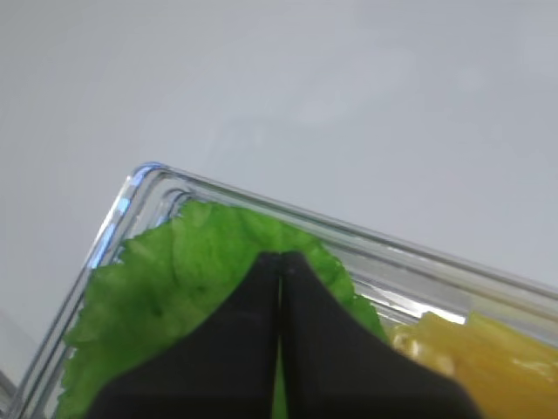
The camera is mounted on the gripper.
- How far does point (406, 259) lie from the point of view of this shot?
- 194 millimeters.
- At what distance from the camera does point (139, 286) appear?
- About 159 millimeters.
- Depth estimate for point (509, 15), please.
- Roughly 222 millimeters.
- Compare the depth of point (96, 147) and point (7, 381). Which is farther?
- The more distant is point (96, 147).
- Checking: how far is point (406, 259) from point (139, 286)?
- My estimate is 115 millimeters.
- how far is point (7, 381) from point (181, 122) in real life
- Around 177 millimeters.
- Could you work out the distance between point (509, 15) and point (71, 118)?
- 278 millimeters
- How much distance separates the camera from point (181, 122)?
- Approximately 267 millimeters.
